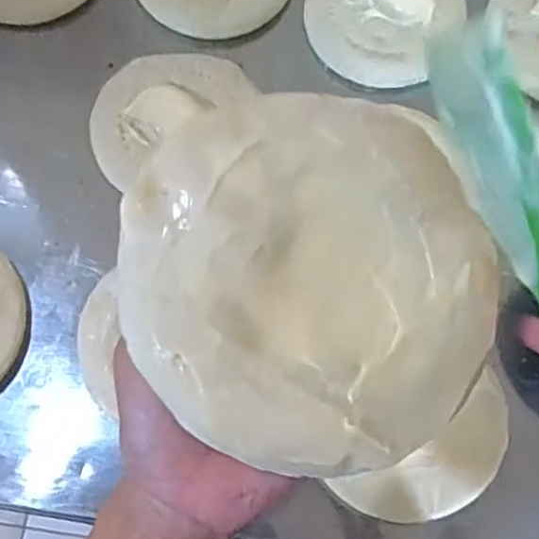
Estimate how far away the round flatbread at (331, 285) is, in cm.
25.7
